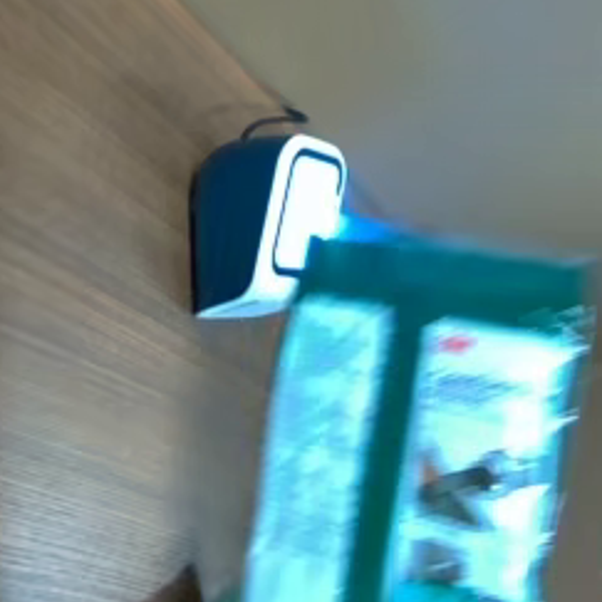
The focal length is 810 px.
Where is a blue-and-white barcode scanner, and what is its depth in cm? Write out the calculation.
Location: (266, 229)
Opposite edges: (191, 220), (338, 220)
Apparent span = 338 - 191 = 147 px
Actual span ≈ 10.0 cm
Depth = focal length × actual span / apparent span = 810 × 10.0 / 147 = 55.1 cm
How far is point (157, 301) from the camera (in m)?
0.507
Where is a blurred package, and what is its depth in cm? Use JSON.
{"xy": [424, 452], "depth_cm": 36.5}
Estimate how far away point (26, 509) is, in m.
0.399
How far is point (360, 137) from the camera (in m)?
0.701
